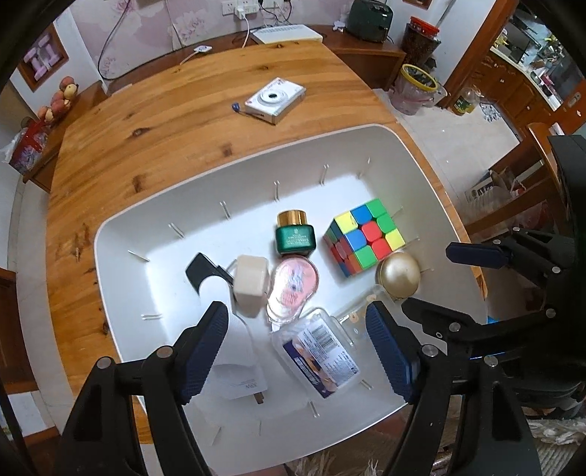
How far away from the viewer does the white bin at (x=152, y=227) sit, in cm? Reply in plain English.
Depth: 19.2 cm.

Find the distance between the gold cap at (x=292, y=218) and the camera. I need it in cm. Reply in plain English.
21.9 cm, roughly.

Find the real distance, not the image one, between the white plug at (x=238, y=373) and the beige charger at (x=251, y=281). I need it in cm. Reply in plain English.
~8.9 cm

